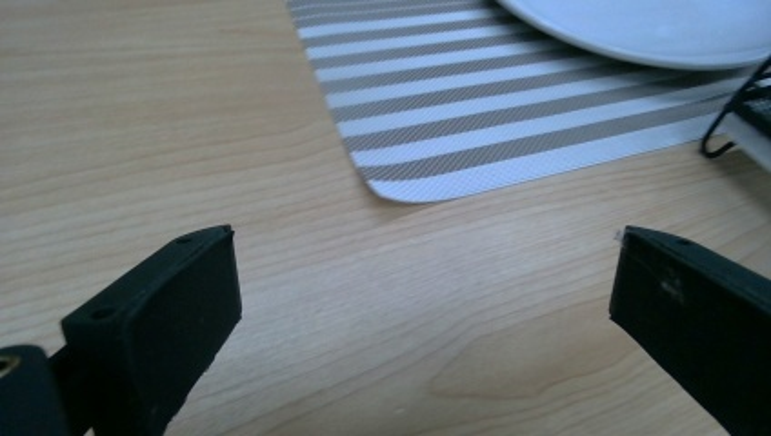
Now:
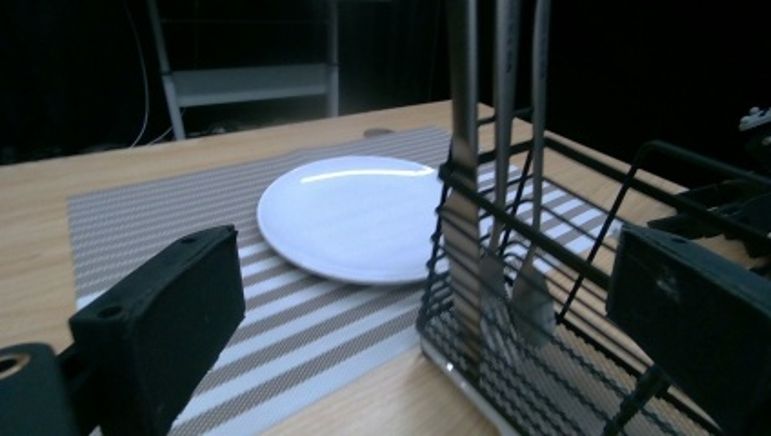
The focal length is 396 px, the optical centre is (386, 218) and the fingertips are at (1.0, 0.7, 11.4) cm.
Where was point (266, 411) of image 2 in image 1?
[523, 165]
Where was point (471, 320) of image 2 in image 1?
out of view
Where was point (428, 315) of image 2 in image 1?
[754, 94]
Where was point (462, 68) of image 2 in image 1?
out of view
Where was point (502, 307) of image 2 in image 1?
out of view
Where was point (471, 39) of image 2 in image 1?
out of view
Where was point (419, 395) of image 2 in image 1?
[701, 189]
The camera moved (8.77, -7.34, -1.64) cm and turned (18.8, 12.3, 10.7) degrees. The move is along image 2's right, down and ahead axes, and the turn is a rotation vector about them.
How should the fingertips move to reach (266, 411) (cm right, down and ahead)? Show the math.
Same point in image 1: (523, 165)
Lens distortion: small
Corrected for the turn = (523, 165) rotated by (-18.8, -12.3, -10.7) degrees = (433, 280)
Shift in x = 433 − 266 = 167 px
Pixels from centre = 433 − 386 = 47 px
Depth = (focal length × move right − pixels from centre × move ahead) ÷ shift = (396 × 8.77 − 47 × (-1.64)) ÷ 167 = (3472.92 − (-77.08)) ÷ 167 = 3550 ÷ 167 = 21.3 cm
Right of the camera = (x − centre x) × depth ÷ focal length = (266 − 386) × 21.3 ÷ 396 = -6.5 cm
Down from the camera = (y − centre y) × depth ÷ focal length = (411 − 218) × 21.3 ÷ 396 = 10.4 cm
From the fingertips = (right, down, depth) − fingertips = (-6.5, 10.4, 21.3) − (1.0, 0.7, 11.4) = (-7.5, 9.7, 9.9) cm
If I closed now, would that point be between the fingertips? no
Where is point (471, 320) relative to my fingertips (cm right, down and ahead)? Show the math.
Same point in image 1: out of view, so can't triangulate
Depth by eye ≈ 20.7 cm
Right of the camera = (x − centre x) × depth ÷ focal length = (471 − 386) × 20.7 ÷ 396 = 4.4 cm
Down from the camera = (y − centre y) × depth ÷ focal length = (320 − 218) × 20.7 ÷ 396 = 5.3 cm
From the fingertips = (right, down, depth) − fingertips = (4.4, 5.3, 20.7) − (1.0, 0.7, 11.4) = (3.4, 4.6, 9.3) cm
If I closed now, would that point be between the fingertips? no
